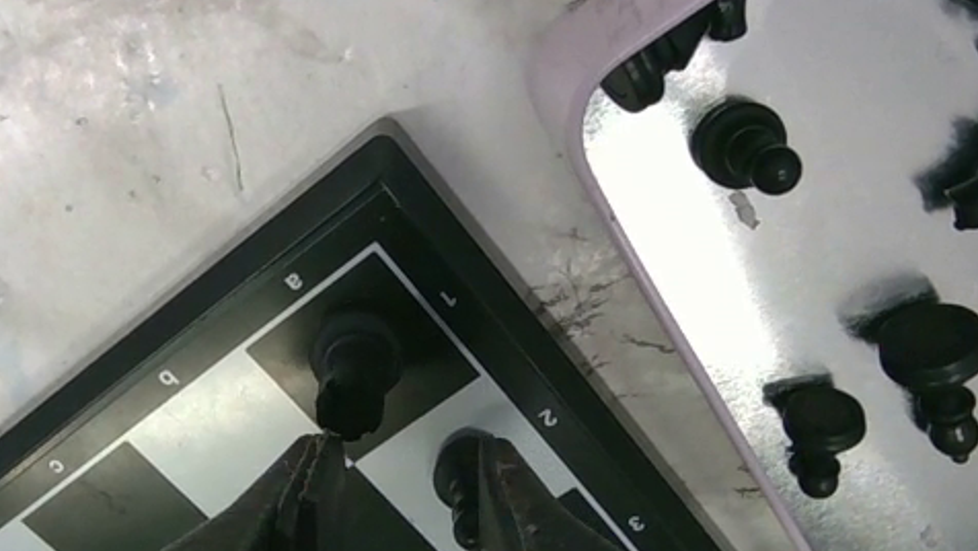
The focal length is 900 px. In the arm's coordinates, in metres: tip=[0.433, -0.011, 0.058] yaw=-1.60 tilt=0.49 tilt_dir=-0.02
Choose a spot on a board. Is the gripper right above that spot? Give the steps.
Board: at (148, 443)
Going straight down, the gripper lands at: (414, 394)
Gap right in the picture ≈ -0.052 m
Gap up in the picture ≈ -0.011 m
Picture right, in the arm's axes = (cos(yaw), sin(yaw)) = (cos(-1.60), sin(-1.60)) = (-0.029, -1.000)
Picture up, in the arm's axes = (-sin(yaw), cos(yaw)) = (1.000, -0.029)
Move = gap right · picture right + gap up · picture up = -0.052 · (-0.029, -1.000) + (-0.011) · (1.000, -0.029) = (-0.009, 0.052) m
Goal = tip + move = (0.433, -0.011) + (-0.009, 0.052) = (0.424, 0.041) m
Length of the move = √((-0.009)² + 0.052²) = 0.053 m
Lined up (within 0.02 m)? 0.053 ≥ 0.02, so no
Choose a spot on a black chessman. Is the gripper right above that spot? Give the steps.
Black chessman: at (933, 340)
Going straight down, the gripper lands at: (414, 394)
Gap right in the picture ≈ 0.099 m
Gap up in the picture ≈ 0.009 m
Picture right, in the arm's axes = (cos(yaw), sin(yaw)) = (cos(-1.60), sin(-1.60)) = (-0.029, -1.000)
Picture up, in the arm's axes = (-sin(yaw), cos(yaw)) = (1.000, -0.029)
Move = gap right · picture right + gap up · picture up = 0.099 · (-0.029, -1.000) + 0.009 · (1.000, -0.029) = (0.006, -0.099) m
Goal = tip + move = (0.433, -0.011) + (0.006, -0.099) = (0.439, -0.110) m
Length of the move = √(0.006² + (-0.099)²) = 0.099 m
Lined up (within 0.02 m)? 0.099 ≥ 0.02, so no
